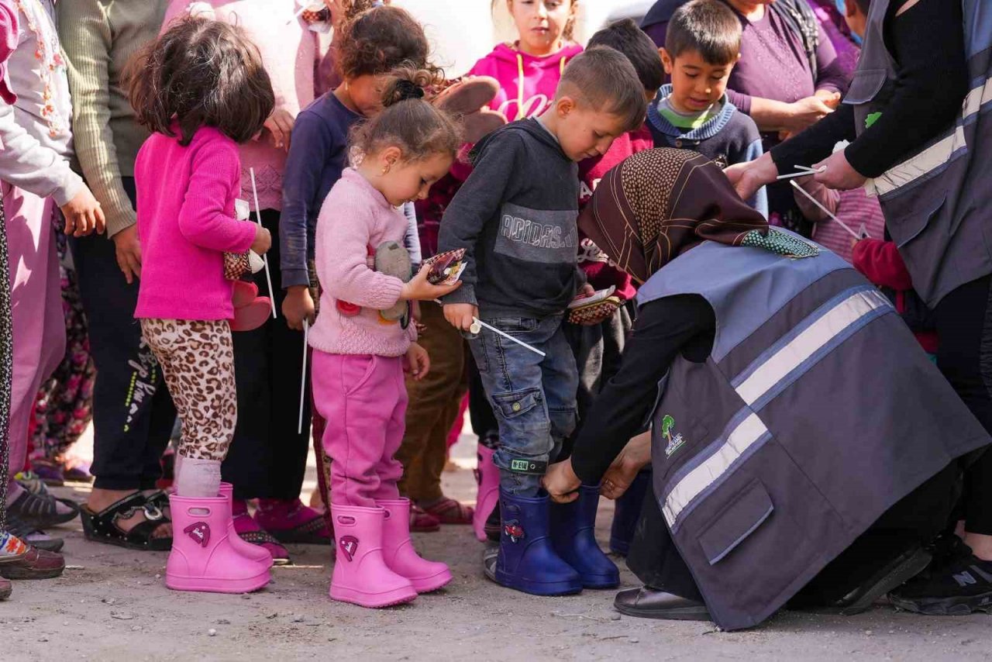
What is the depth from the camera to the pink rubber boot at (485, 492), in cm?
416.8
